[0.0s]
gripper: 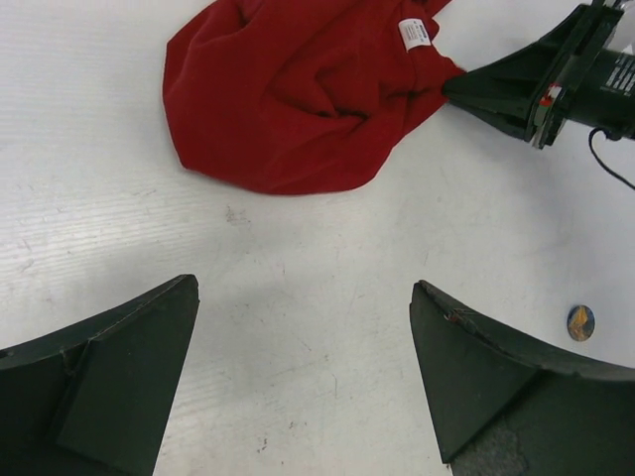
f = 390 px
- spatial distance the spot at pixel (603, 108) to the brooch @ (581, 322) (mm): 285
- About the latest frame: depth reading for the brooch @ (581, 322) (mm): 472
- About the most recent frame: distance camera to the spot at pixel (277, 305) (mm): 303
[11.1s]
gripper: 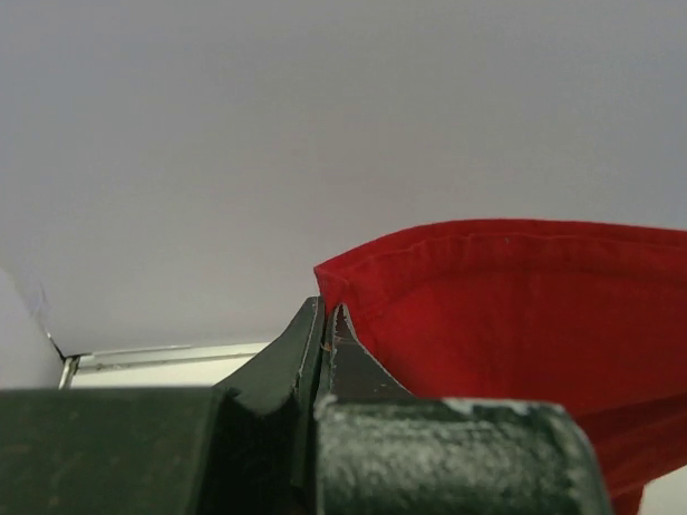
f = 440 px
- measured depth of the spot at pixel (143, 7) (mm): 388
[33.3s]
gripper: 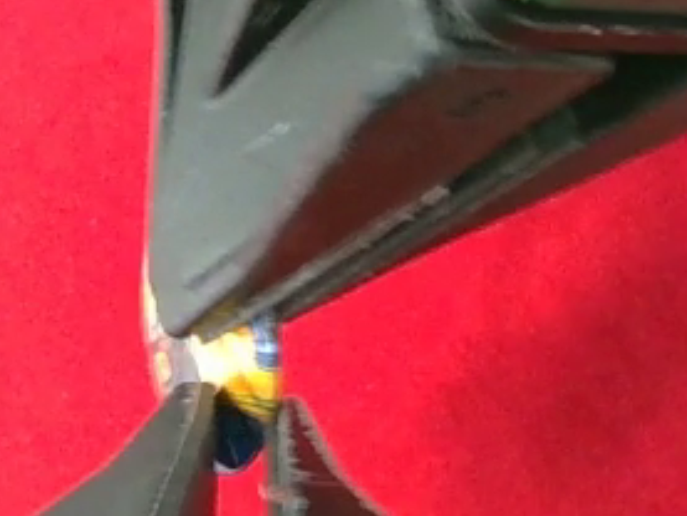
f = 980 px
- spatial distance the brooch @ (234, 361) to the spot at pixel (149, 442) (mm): 27
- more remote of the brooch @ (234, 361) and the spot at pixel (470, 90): brooch @ (234, 361)
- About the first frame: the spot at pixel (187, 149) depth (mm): 263
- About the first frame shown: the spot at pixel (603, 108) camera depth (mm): 299
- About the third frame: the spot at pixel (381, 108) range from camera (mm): 81
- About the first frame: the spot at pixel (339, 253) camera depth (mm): 330
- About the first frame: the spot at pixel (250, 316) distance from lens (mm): 293
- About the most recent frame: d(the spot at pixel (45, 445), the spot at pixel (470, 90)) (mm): 266
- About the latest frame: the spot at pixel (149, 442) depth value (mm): 115
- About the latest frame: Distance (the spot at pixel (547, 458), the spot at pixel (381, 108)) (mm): 191
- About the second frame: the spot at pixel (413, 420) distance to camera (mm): 32
